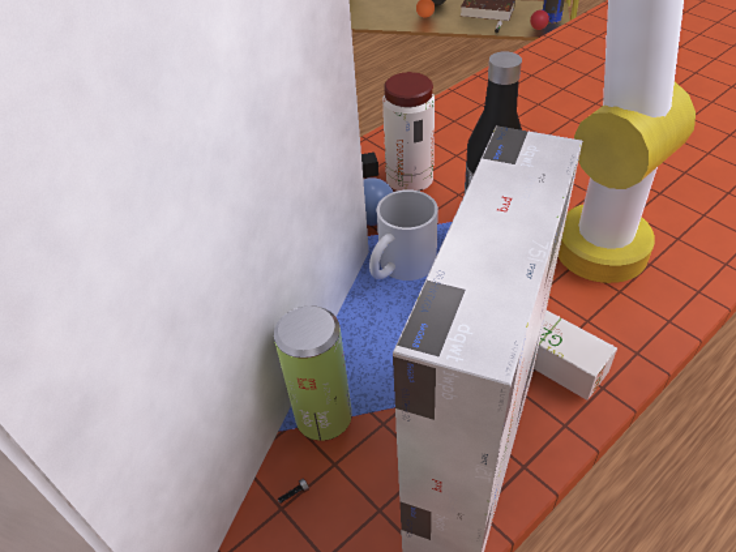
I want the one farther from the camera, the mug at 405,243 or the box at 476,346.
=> The mug
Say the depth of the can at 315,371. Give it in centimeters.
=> 51.9 cm
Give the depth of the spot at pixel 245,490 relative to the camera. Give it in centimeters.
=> 56.6 cm
